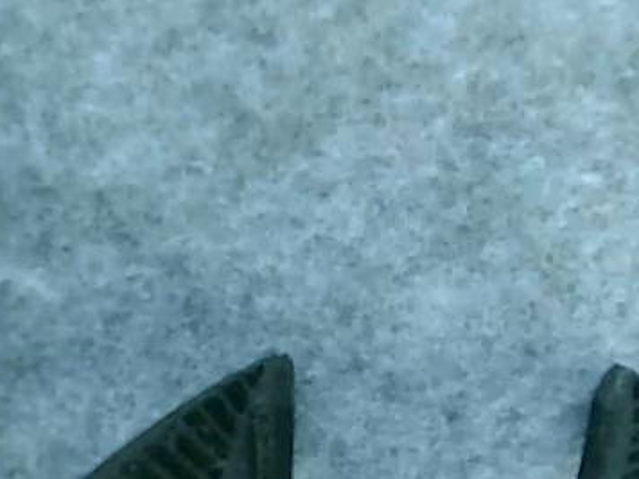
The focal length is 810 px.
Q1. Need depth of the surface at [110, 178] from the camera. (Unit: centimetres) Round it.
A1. 12 centimetres

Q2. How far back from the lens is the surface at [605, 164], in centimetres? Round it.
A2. 11 centimetres

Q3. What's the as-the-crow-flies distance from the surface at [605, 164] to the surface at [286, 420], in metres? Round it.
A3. 0.06 metres

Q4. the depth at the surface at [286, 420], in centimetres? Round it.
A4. 11 centimetres

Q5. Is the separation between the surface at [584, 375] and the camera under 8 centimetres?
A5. no

